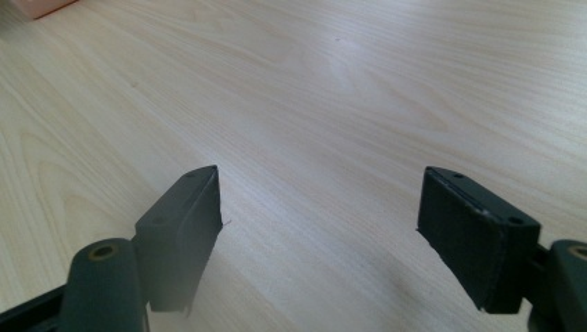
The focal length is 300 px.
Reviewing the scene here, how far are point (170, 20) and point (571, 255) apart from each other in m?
0.33

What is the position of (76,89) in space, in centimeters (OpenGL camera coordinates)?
(-17.3, 6.1, -23.9)

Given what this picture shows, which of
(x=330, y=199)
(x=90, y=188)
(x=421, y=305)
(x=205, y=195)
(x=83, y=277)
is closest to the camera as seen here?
(x=83, y=277)

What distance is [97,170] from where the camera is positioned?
0.18m

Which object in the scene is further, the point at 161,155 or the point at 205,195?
the point at 161,155

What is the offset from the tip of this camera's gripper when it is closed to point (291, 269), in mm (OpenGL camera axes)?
(-10, -40, -22)

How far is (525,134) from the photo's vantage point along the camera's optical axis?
0.528 feet

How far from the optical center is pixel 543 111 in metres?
0.17

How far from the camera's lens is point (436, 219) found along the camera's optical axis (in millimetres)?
91

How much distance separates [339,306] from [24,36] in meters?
0.40

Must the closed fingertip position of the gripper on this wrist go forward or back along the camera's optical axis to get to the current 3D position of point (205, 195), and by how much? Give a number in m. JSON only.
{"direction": "back", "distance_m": 0.026}

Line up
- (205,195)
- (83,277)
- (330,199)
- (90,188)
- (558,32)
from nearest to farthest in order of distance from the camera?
(83,277), (205,195), (330,199), (90,188), (558,32)

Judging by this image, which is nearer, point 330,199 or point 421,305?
point 421,305

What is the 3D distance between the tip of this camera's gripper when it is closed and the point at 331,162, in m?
0.06

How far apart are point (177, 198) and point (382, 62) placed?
18.1 centimetres

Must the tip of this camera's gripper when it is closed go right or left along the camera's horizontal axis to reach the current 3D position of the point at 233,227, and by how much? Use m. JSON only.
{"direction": "left", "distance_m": 0.039}

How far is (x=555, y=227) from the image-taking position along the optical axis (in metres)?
0.13

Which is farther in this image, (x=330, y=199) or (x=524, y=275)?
(x=330, y=199)

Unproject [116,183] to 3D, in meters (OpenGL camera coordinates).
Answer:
(-0.103, -0.010, -0.176)

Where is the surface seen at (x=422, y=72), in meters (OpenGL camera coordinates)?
(0.087, 0.062, -0.200)

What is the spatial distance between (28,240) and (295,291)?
0.15 m

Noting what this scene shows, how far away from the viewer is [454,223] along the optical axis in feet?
0.27

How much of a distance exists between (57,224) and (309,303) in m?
0.14

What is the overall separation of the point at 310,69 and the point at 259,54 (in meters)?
0.05

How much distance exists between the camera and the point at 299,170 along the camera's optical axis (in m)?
0.17

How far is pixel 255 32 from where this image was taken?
25.5 cm

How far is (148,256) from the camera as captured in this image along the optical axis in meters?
0.07
